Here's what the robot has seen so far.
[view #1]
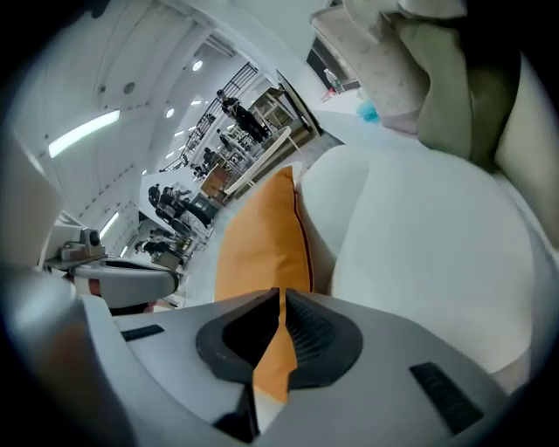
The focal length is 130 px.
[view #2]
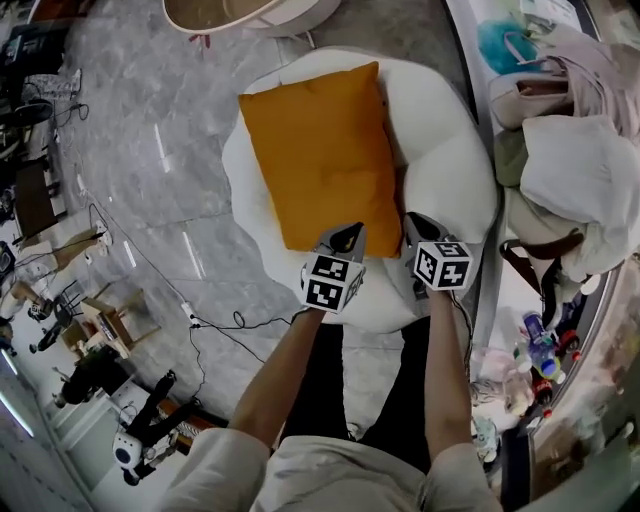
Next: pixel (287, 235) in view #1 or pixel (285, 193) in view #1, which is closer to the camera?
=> Pixel (287, 235) in view #1.
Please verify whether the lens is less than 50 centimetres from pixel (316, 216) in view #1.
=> Yes.
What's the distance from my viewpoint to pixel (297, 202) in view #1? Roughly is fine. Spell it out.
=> Thirty centimetres.
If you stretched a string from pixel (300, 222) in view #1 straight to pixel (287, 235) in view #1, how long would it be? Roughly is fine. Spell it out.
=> Four centimetres.
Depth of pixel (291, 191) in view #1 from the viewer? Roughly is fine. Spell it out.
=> Thirty-one centimetres.
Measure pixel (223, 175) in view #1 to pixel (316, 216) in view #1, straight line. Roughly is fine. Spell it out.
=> Two hundred ninety-nine centimetres.
